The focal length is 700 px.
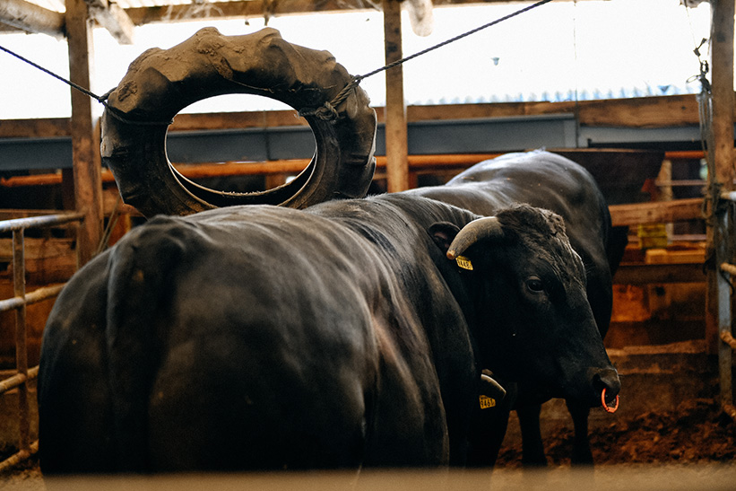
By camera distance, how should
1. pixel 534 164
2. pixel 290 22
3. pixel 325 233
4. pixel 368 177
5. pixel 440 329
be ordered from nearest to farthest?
pixel 325 233 < pixel 440 329 < pixel 368 177 < pixel 534 164 < pixel 290 22

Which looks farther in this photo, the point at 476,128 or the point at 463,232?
the point at 476,128

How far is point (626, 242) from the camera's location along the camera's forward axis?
4.96 meters

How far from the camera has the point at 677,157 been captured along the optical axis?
24.8 ft

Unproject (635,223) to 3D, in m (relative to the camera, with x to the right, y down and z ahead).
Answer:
(1.90, -0.15, 4.96)

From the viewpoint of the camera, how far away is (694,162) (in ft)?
35.8

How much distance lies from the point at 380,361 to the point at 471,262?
32.8 inches

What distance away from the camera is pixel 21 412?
3.38 meters

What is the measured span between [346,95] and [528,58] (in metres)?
4.10

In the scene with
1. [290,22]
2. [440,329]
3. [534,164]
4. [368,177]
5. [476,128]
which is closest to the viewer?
[440,329]

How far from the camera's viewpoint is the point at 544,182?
162 inches

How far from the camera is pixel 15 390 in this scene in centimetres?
438

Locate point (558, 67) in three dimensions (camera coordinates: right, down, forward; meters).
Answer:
(1.75, -1.63, 6.40)

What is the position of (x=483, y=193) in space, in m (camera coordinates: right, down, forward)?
(0.60, -0.27, 3.60)

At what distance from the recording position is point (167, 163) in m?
2.86

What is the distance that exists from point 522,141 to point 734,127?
149 centimetres

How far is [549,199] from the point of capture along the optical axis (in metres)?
3.98

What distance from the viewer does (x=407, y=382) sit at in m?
1.58

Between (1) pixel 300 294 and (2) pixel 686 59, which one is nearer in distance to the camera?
(1) pixel 300 294

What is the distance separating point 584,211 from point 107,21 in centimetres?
333

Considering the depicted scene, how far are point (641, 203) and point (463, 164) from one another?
1618 mm

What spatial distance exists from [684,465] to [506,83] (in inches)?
141

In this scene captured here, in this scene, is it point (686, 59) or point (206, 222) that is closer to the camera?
point (206, 222)
